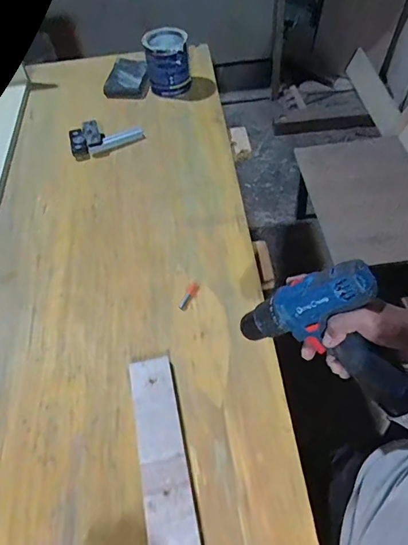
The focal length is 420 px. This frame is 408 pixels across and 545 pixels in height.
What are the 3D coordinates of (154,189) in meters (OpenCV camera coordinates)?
(-0.104, -0.174, 0.886)

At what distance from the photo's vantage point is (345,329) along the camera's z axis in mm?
453

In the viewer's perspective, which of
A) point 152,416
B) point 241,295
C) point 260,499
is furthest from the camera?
point 241,295

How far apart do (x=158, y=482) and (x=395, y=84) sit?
7.228 feet

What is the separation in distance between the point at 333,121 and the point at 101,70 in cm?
139.9

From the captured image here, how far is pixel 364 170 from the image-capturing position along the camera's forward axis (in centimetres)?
144.3

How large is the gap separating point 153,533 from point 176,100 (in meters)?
0.954

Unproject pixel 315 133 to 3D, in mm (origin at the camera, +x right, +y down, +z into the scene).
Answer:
(584, -728, 2209)

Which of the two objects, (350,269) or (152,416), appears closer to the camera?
(350,269)

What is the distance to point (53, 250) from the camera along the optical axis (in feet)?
2.642

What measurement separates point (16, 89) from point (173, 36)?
47.3cm

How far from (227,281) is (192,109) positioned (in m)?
0.513

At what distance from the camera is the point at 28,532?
20.97 inches

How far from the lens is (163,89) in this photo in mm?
1099

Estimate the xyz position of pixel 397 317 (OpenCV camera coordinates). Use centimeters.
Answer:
(20.0, 4.6, 43.5)

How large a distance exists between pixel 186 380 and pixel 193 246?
10.26 inches

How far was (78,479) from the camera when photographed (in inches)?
22.21

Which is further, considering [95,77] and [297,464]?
[95,77]

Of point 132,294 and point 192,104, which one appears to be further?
point 192,104

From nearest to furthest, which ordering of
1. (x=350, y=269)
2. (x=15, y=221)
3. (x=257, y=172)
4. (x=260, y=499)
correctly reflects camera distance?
1. (x=350, y=269)
2. (x=260, y=499)
3. (x=15, y=221)
4. (x=257, y=172)

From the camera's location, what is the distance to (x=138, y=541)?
1.718 feet

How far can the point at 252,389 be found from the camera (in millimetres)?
625

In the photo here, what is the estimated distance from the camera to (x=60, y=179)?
948 millimetres
